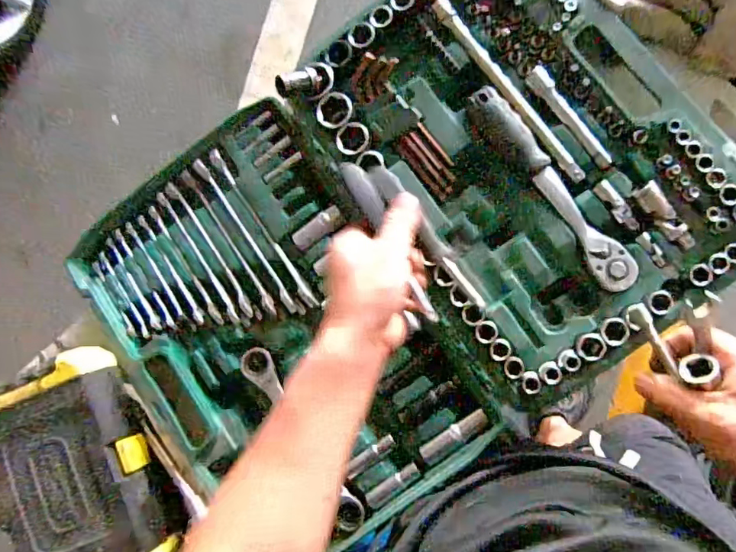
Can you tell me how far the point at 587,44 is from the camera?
1.594 ft

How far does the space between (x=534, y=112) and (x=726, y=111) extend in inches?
8.06

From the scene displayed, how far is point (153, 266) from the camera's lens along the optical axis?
59.3cm

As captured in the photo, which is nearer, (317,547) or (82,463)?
(317,547)

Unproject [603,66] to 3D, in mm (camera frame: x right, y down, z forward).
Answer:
(241, -213, 481)

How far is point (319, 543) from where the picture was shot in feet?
1.172

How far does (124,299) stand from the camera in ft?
1.960

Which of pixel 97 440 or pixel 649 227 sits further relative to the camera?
pixel 97 440

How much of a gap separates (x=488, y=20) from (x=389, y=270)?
322 millimetres

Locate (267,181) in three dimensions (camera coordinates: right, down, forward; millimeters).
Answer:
(-111, -108, 569)

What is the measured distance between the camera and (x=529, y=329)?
0.484 m

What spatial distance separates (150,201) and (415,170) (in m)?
0.318

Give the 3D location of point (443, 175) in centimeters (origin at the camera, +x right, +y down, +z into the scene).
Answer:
(8.3, -10.7, 51.6)

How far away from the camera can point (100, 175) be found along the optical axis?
179.9 cm

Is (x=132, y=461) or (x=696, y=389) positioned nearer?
(x=696, y=389)

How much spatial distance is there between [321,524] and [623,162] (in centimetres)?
42.9

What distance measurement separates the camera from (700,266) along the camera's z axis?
43.7 cm

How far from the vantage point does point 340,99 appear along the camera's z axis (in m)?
0.536

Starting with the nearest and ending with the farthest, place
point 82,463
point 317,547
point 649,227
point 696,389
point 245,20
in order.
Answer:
point 696,389 < point 317,547 < point 649,227 < point 82,463 < point 245,20

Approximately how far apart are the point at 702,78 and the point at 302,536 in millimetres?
572

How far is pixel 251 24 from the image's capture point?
1.783 m

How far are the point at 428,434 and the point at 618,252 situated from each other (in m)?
0.267

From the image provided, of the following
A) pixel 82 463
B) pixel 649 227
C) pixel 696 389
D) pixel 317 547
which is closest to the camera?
pixel 696 389
